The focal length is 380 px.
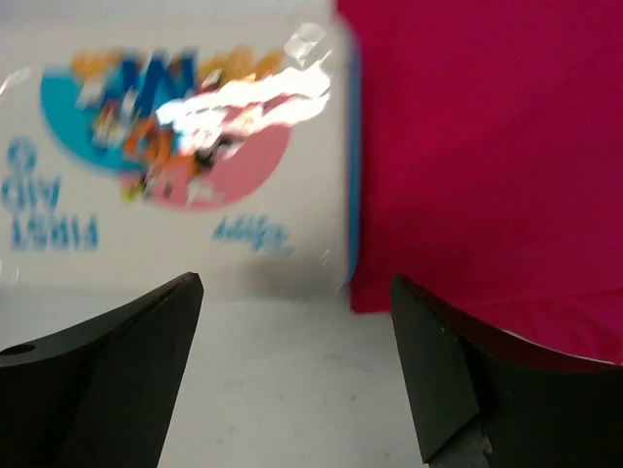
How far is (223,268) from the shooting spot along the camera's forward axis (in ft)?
0.645

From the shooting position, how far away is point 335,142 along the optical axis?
0.182m

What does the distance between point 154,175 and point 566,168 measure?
234mm

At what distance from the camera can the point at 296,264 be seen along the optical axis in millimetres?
194

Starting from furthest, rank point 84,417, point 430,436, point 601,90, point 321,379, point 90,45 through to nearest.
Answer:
point 321,379 → point 601,90 → point 90,45 → point 430,436 → point 84,417

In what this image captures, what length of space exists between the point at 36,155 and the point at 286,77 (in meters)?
0.131

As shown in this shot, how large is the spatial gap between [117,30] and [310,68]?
9.2 centimetres

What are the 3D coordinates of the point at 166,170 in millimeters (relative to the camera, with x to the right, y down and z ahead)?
(-71, -31, 187)

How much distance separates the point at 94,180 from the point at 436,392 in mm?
182

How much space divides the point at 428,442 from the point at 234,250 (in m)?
0.125

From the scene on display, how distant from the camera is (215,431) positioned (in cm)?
29.9

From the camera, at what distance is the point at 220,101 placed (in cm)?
18.0

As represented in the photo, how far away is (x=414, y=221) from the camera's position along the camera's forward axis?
24.6 cm

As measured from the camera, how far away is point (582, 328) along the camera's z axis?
25.2 cm

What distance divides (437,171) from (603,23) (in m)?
0.112

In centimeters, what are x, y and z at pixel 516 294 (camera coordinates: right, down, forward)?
(13.6, 4.0, 25.2)

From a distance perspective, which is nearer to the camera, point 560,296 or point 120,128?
point 120,128

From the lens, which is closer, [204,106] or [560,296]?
[204,106]

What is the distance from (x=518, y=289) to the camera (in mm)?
250

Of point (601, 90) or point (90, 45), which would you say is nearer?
point (90, 45)

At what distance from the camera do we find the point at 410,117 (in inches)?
9.10

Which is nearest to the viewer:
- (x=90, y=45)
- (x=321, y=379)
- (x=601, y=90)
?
(x=90, y=45)

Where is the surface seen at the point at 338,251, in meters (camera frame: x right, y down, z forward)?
(0.014, 0.009, 0.193)
